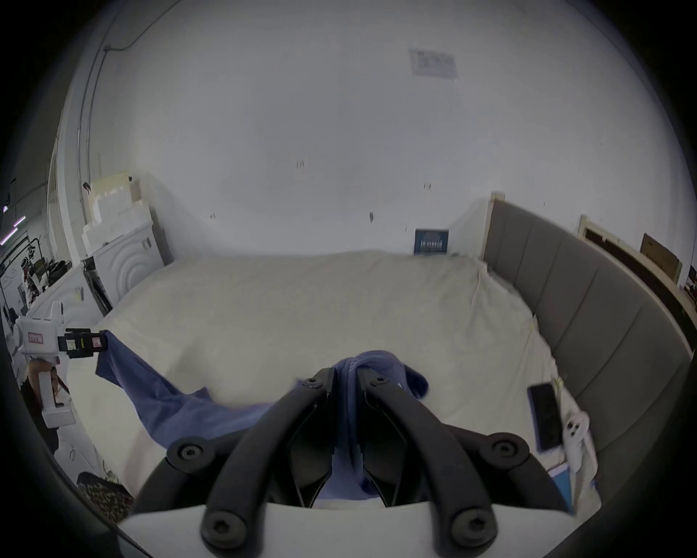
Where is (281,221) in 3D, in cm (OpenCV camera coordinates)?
(-36.6, -31.8, 105.4)

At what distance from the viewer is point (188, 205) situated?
3.502ft

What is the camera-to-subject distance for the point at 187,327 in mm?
566

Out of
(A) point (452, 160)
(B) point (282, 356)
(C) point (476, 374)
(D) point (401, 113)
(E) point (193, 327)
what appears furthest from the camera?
(A) point (452, 160)

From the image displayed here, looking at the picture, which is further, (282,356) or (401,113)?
(401,113)

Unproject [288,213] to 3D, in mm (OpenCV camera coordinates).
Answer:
(-322, -349, 1029)

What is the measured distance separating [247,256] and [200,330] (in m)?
0.639

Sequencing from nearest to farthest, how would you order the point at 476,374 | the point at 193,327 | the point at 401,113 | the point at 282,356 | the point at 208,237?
the point at 476,374 < the point at 282,356 < the point at 193,327 < the point at 401,113 < the point at 208,237

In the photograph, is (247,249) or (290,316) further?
(247,249)

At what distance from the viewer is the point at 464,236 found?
3.129 feet

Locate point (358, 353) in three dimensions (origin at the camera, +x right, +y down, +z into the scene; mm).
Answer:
(23, 180, 484)

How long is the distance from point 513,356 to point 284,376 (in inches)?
22.44

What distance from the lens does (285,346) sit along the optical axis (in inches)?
20.15

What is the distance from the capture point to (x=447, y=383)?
378mm

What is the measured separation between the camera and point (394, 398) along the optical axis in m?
0.072

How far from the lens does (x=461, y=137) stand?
0.719 metres

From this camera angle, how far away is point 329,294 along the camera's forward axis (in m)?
0.712

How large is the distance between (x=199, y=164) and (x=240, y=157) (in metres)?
0.342

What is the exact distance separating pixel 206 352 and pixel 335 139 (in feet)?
3.246

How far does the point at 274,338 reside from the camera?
539 millimetres

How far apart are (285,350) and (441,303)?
487 millimetres

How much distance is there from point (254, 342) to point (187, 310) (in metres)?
0.397

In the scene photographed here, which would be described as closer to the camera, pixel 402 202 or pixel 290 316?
pixel 290 316
